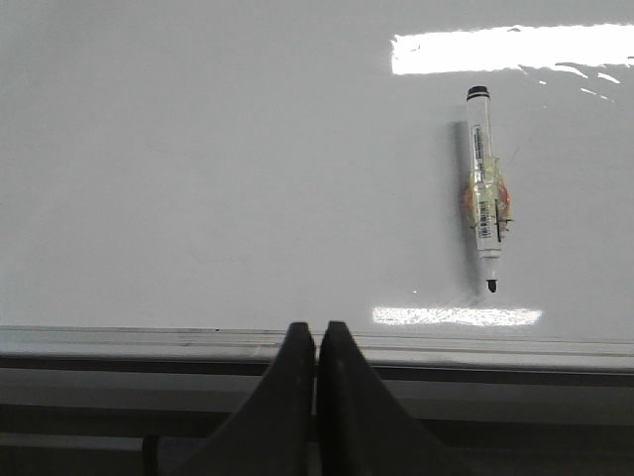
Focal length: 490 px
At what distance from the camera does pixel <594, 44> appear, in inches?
14.5 inches

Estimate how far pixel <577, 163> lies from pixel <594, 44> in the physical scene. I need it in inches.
3.9 inches

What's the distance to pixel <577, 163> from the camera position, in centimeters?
34.2 centimeters

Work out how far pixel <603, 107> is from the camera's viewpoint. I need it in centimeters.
35.4 centimeters

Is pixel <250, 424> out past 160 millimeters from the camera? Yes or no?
no

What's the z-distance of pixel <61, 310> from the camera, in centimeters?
32.8 centimeters

